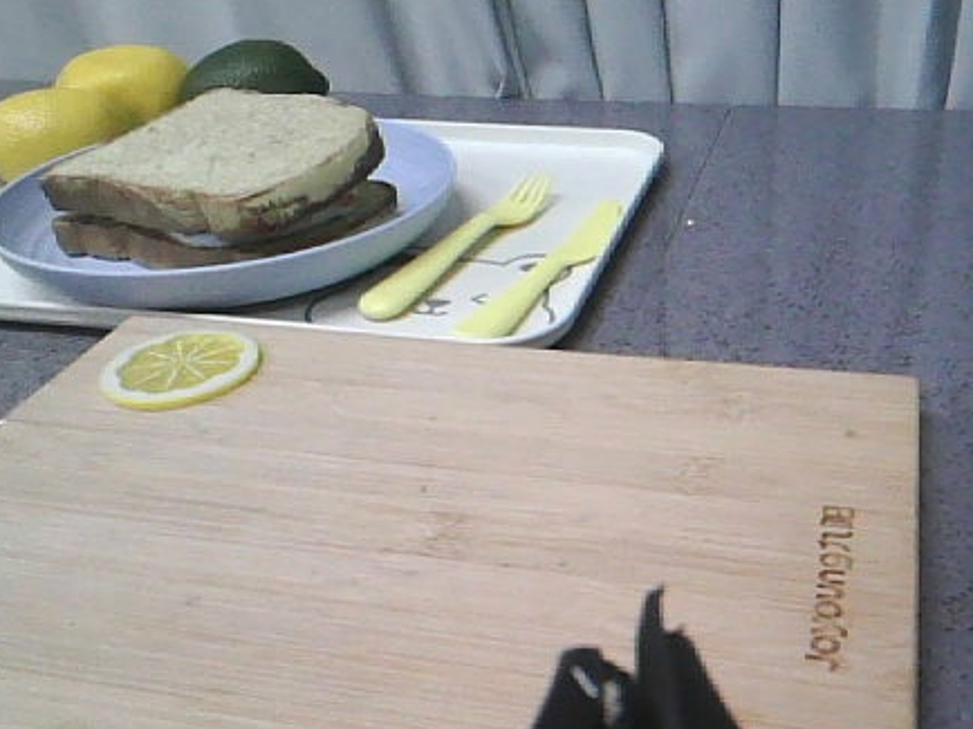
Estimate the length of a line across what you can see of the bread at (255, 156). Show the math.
Real size ~ 12.0 cm
Opposite edges: (120, 221), (359, 107)
Size in the image = sqrt((359 - 120)**2 + (221 - 107)**2) = 265 px
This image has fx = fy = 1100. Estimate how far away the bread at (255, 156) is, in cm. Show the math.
Distance = focal length * real size / size in the image = 1100 * 12.0 / 265 = 49.8 cm
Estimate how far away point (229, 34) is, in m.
0.81
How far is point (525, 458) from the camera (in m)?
0.37
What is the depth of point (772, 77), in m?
0.73
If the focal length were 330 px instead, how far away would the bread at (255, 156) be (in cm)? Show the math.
Distance = focal length * real size / size in the image = 330 * 12.0 / 265 = 14.9 cm
